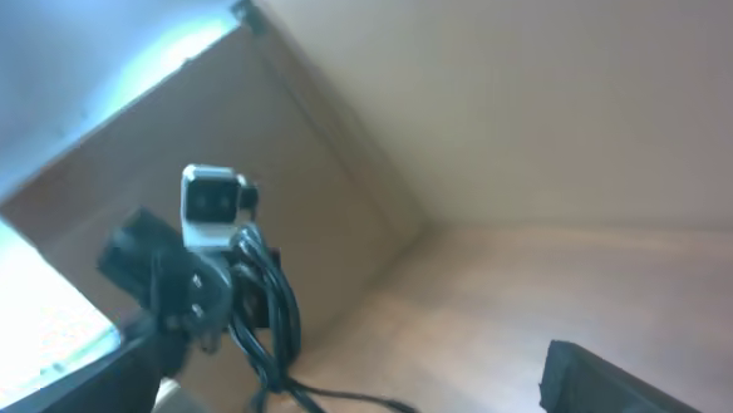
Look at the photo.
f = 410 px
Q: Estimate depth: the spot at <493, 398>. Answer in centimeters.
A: 60.1 centimeters.
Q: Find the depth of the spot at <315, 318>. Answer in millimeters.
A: Close to 1084 millimeters.
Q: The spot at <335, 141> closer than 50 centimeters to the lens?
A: no
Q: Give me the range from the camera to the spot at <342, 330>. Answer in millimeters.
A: The camera is 1035 millimeters from the spot at <342, 330>.
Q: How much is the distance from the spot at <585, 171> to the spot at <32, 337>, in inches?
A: About 95.5 inches, straight-line.
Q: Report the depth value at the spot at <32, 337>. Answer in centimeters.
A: It's 190.1 centimeters away.
